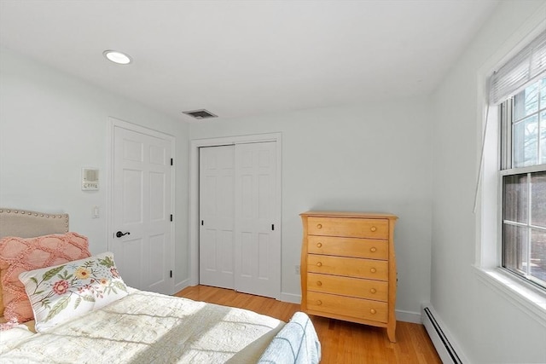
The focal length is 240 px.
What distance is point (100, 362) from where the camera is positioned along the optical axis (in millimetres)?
1034

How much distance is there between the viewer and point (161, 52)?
174 cm

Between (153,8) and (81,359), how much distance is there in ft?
5.86

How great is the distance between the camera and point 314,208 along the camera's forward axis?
2902 millimetres

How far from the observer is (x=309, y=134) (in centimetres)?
296

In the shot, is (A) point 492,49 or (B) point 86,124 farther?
(B) point 86,124

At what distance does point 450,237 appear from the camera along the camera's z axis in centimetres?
193

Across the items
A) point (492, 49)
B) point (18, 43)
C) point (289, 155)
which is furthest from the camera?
point (289, 155)

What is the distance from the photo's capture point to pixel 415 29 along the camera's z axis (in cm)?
148

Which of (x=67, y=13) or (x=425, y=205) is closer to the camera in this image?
(x=67, y=13)

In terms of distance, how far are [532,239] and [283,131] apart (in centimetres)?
242

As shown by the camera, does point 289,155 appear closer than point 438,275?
No

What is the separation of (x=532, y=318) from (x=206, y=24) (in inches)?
86.9

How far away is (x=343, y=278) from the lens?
229cm

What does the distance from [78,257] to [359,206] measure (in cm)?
263

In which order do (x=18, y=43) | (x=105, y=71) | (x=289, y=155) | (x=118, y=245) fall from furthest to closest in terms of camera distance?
1. (x=289, y=155)
2. (x=118, y=245)
3. (x=105, y=71)
4. (x=18, y=43)

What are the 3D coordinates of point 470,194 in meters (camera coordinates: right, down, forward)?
(1.32, 0.09, 1.58)

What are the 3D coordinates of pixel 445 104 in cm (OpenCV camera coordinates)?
(153, -69, 208)

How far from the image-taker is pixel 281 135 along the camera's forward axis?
3074mm

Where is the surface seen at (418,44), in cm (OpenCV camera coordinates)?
(101, -95, 164)

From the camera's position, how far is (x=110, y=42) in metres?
1.62

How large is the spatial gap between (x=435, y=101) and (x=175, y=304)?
2.94 metres

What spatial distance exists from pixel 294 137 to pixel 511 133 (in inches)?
79.4
